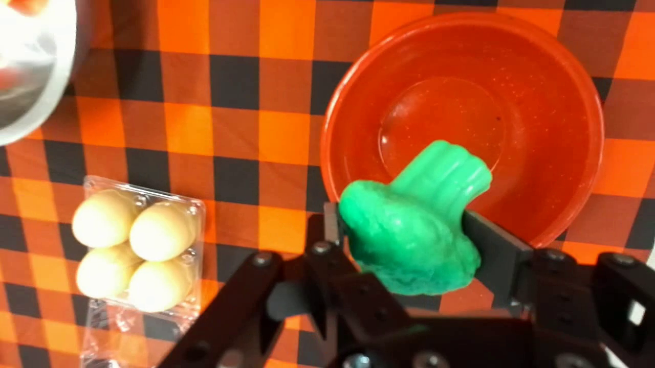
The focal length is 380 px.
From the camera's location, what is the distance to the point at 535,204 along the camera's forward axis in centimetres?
24.5

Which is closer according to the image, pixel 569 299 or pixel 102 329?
pixel 569 299

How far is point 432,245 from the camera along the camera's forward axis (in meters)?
0.130

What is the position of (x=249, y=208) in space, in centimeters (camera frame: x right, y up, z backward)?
(-6.8, -2.0, -32.6)

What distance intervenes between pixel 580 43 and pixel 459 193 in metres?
0.180

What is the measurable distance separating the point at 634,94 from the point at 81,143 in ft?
1.416

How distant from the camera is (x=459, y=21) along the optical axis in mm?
205

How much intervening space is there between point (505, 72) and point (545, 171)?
2.72 inches

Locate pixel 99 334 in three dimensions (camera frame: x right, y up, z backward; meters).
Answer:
(-0.242, -0.158, -0.396)

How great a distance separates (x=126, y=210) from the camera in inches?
11.85

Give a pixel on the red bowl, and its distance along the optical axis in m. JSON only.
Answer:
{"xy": [547, 112], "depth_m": 0.235}

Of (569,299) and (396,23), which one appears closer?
(569,299)

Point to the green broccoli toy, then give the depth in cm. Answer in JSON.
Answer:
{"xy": [409, 240], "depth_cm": 13.1}

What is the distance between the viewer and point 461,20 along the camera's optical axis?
0.671 ft

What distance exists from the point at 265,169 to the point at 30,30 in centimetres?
22.0

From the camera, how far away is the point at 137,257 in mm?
323

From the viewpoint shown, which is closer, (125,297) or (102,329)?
(125,297)

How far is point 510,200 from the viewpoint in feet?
0.859

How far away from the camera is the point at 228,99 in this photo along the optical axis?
0.298m
